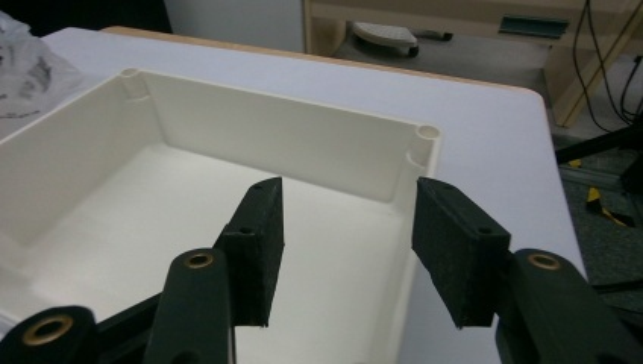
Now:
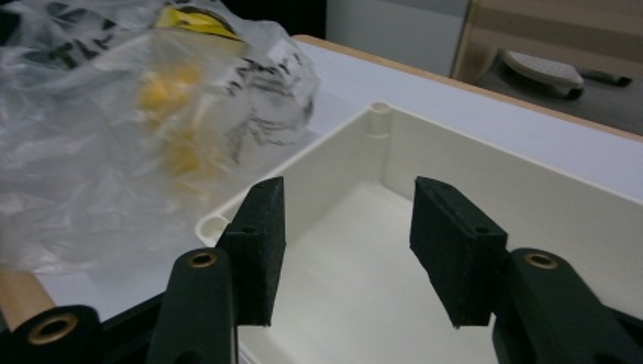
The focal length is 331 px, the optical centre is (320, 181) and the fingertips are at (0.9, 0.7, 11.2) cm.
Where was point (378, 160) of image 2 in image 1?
[152, 121]
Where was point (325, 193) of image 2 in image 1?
[94, 161]
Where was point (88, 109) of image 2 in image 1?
out of view
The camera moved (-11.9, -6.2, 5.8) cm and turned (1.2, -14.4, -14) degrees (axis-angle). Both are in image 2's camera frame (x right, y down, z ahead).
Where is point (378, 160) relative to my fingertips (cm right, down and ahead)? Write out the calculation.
Match in image 1: (152, 121)
Lens distortion: small
With the camera's turn undone = (152, 121) rotated by (-1.2, 14.4, 14) degrees = (263, 107)
Shift in x = 263 - 378 = -115 px
Pixels from centre = 263 - 320 = -57 px
Depth = (focal length * move right - pixels from centre * move ahead) / shift = (331 * (-11.9) - (-57) * 5.8) / (-115) = (-3938.9 - (-330.6)) / (-115) = -3608.3 / (-115) = 31.4 cm
Right of the camera = (x - centre x) * depth / focal length = (378 - 320) * 31.4 / 331 = 5.5 cm
Down from the camera = (y - centre y) * depth / focal length = (160 - 181) * 31.4 / 331 = -2.0 cm
Offset = (right, down, depth) - fingertips = (5.5, -2.0, 31.4) - (0.9, 0.7, 11.2) = (4.6, -2.7, 20.2) cm
Between the fingers? no
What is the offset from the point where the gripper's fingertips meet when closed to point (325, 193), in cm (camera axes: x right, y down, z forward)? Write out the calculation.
Match in image 1: (94, 161)
Lens distortion: small
With the camera's turn undone = (94, 161) rotated by (-1.2, 14.4, 14) degrees = (209, 132)
Shift in x = 209 - 325 = -116 px
Pixels from centre = 209 - 320 = -111 px
Depth = (focal length * move right - pixels from centre * move ahead) / shift = (331 * (-11.9) - (-111) * 5.8) / (-116) = (-3938.9 - (-643.8)) / (-116) = -3295.1 / (-116) = 28.4 cm
Right of the camera = (x - centre x) * depth / focal length = (325 - 320) * 28.4 / 331 = 0.4 cm
Down from the camera = (y - centre y) * depth / focal length = (193 - 181) * 28.4 / 331 = 1.0 cm
Offset = (right, down, depth) - fingertips = (0.4, 1.0, 28.4) - (0.9, 0.7, 11.2) = (-0.5, 0.3, 17.2) cm
Between the fingers? no
